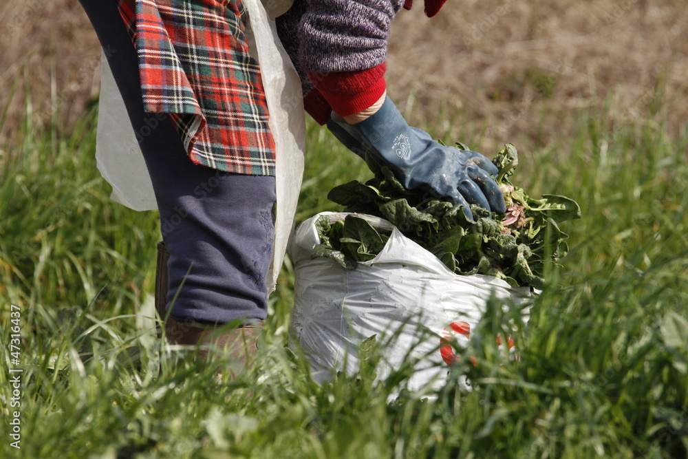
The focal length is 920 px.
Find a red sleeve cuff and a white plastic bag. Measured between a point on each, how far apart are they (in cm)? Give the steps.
Red sleeve cuff: pixel (351, 89), depth ≈ 121.0 cm
White plastic bag: pixel (386, 307), depth ≈ 126.3 cm
Gap in the image plane ≈ 29.4 cm
Depth gap = 126.3 - 121.0 = 5.3 cm
Distance = sqrt(gap in the image plane^2 + depth gap^2) = sqrt(29.4^2 + 5.3^2) = 29.9 cm
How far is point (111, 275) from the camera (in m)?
1.73
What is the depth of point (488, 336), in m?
1.04
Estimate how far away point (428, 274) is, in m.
1.27
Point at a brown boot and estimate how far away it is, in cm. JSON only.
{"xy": [198, 331], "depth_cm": 121.1}
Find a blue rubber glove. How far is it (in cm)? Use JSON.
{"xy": [422, 159], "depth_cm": 129.9}
